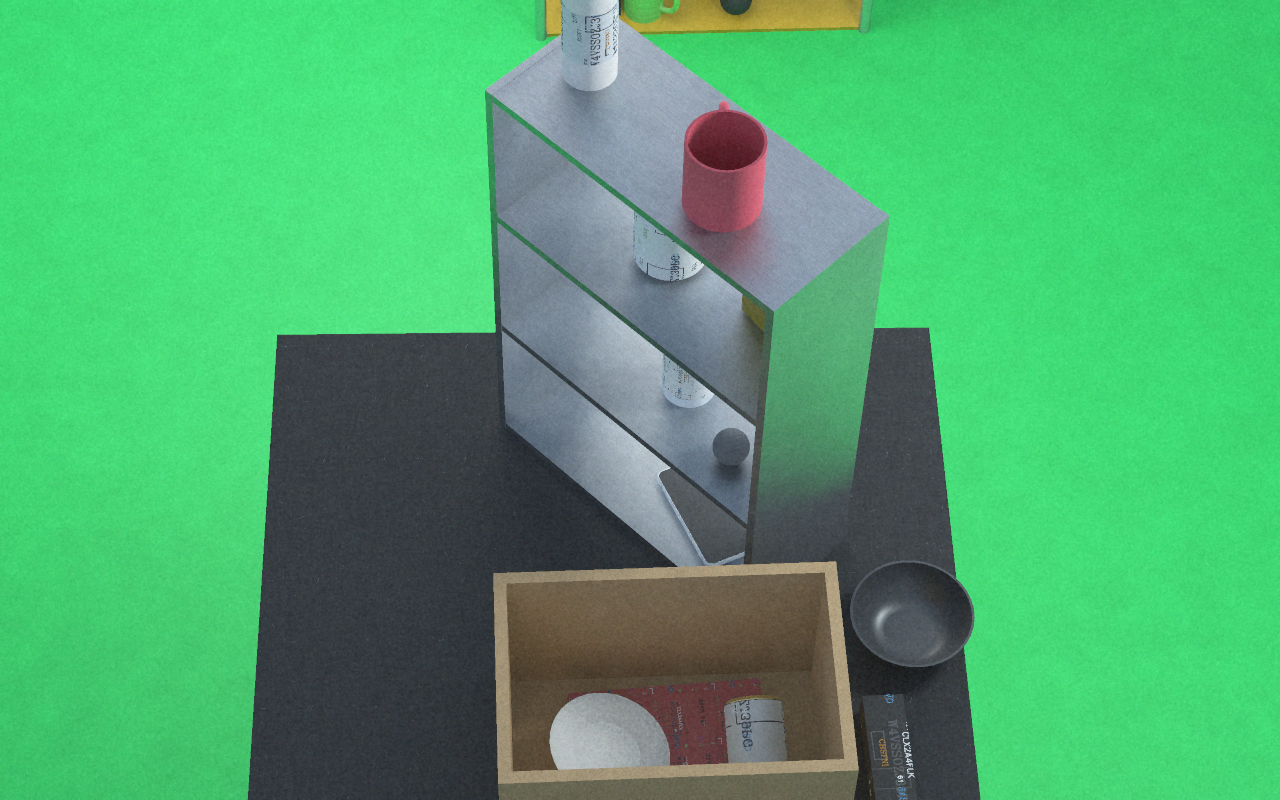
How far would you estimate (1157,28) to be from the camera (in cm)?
483.5

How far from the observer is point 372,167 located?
15.159 ft

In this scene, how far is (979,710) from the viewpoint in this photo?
4.03 metres

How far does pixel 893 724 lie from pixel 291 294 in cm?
167.0

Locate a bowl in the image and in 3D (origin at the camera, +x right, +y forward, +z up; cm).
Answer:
(912, 614), at (32.4, 326.0, -25.5)

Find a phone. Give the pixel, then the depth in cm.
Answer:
[703,521], 331.4 cm

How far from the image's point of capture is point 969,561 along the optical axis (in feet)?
13.73

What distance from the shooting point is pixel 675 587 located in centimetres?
304.7

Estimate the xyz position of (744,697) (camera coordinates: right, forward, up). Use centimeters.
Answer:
(11.7, 306.6, -33.2)

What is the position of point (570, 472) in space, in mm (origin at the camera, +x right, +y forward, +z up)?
(-85, 3362, -89)

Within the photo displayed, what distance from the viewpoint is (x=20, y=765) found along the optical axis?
3.96 m

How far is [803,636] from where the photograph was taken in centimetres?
314.9

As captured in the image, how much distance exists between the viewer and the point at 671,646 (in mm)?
3152

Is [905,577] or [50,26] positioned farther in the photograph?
[50,26]

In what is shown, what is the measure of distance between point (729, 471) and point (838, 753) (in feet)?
1.18

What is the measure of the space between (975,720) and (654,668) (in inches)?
38.24

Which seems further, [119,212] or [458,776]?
[119,212]

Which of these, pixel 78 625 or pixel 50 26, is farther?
pixel 50 26

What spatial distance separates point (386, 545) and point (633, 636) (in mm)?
361
